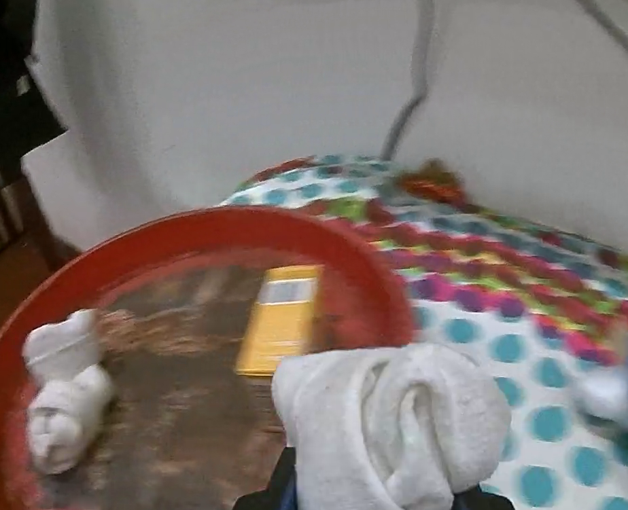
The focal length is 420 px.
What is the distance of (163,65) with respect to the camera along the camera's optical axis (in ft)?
2.059

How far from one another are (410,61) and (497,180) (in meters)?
0.151

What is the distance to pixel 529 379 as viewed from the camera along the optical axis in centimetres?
22.1

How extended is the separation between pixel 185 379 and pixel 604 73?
40.7 centimetres

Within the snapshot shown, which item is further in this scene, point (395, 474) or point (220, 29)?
point (220, 29)

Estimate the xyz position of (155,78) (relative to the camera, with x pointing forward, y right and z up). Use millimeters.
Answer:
(657, -287, 325)

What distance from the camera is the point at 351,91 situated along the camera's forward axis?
448mm

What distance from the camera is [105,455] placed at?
0.211 m

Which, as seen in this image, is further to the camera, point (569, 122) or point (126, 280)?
point (126, 280)

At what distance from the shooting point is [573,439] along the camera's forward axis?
0.180 m

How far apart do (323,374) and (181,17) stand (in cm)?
63.8

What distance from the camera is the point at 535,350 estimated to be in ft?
0.782

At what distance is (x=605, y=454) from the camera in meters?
0.167

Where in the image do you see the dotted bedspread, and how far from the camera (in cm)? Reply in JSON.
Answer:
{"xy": [550, 422], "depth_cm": 19.3}

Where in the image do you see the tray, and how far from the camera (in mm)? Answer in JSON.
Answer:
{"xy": [40, 293], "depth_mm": 309}

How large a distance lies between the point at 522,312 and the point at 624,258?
153 mm

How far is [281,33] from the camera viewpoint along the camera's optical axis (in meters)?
0.461

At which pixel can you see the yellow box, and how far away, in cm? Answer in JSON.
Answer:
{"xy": [281, 330], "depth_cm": 21.0}

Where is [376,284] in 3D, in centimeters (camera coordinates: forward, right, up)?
(27.3, 4.2, -2.0)

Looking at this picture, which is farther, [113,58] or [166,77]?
[113,58]
